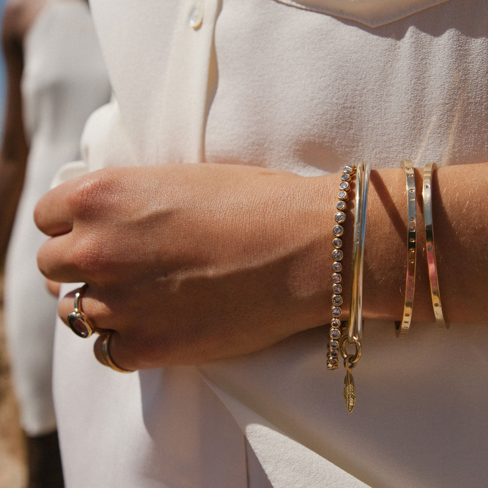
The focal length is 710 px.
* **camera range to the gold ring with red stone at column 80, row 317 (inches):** 10.9
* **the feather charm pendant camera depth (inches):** 9.7
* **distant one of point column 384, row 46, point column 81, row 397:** point column 81, row 397
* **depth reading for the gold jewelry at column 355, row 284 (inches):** 9.3
